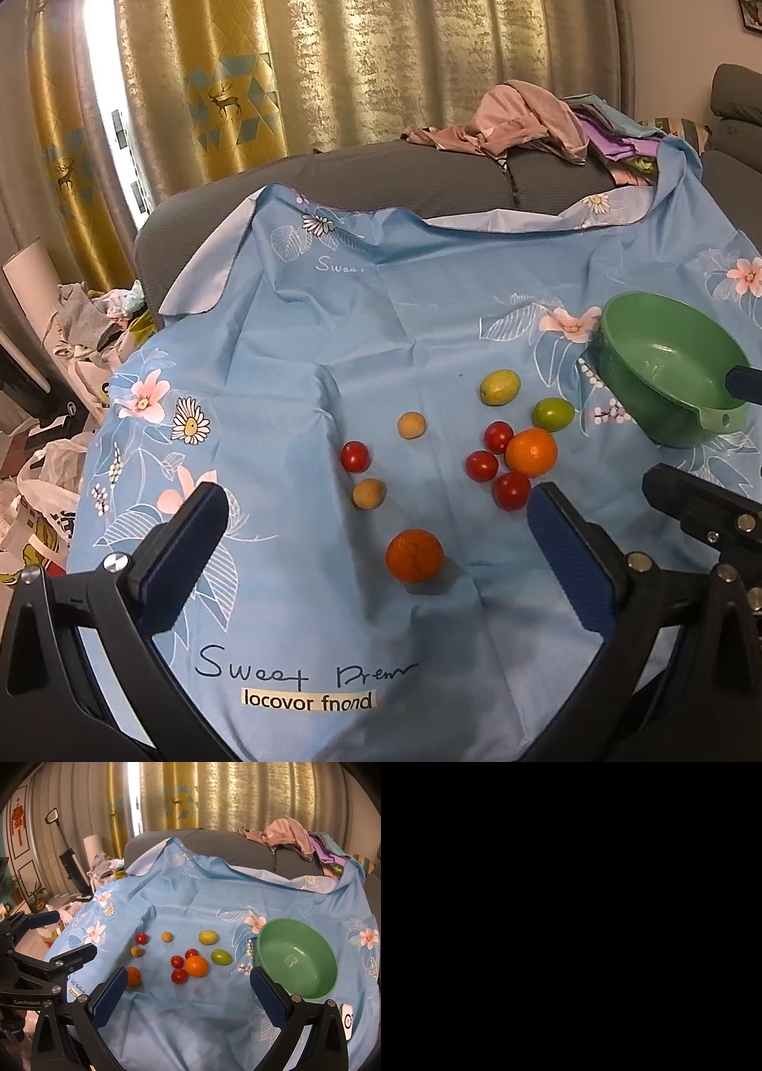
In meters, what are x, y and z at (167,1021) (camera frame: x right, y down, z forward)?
(-0.034, 0.152, 0.192)

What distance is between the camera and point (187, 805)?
787 millimetres

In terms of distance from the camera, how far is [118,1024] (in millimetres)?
191

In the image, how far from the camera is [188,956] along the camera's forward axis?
1.005ft

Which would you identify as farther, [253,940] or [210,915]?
[210,915]

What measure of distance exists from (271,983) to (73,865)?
1.536 metres

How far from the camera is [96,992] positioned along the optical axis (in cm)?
6.8

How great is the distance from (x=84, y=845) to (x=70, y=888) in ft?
2.960

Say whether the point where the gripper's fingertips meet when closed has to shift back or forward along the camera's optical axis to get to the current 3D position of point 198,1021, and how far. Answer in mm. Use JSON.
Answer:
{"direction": "forward", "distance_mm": 66}

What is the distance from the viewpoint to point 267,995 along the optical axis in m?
0.075

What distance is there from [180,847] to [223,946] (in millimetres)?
484

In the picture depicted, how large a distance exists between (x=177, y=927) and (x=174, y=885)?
0.221 m

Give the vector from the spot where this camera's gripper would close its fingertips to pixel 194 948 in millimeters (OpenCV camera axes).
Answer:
(11, 20, 212)

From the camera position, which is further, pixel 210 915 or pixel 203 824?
pixel 203 824

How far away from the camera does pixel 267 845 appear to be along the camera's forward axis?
0.531 metres

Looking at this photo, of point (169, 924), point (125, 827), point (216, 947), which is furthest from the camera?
point (125, 827)

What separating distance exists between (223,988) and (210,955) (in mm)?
78

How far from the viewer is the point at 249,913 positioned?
0.377m

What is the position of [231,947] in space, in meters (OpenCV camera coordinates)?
(0.101, 0.053, 0.338)

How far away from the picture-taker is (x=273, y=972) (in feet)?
0.893

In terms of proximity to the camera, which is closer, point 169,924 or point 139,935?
point 139,935

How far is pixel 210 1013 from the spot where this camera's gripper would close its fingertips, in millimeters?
133

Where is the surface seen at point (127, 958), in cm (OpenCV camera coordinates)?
(-14.2, 7.8, 31.0)

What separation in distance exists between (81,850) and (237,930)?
1.608m

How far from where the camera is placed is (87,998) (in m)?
0.061

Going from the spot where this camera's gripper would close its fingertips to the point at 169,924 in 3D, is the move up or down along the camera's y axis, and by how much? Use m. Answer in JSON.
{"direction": "up", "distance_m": 0.037}

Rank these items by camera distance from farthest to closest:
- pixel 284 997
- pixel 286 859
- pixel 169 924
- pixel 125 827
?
pixel 125 827 > pixel 286 859 > pixel 169 924 > pixel 284 997
